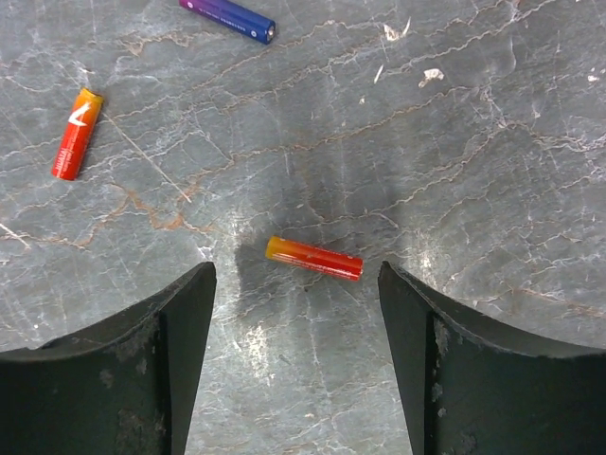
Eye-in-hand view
Operator: Which is more close to camera, the surface at (579, 76) or the surface at (92, 240)?
Robot: surface at (579, 76)
Operator: How far off is the surface at (399, 204) from whoever took this picture in centimeters? No need to be exact.
Robot: 16
Operator: Estimate how far from the lens the surface at (290, 221) is. In centimeters, please. No need to be exact.
Robot: 17
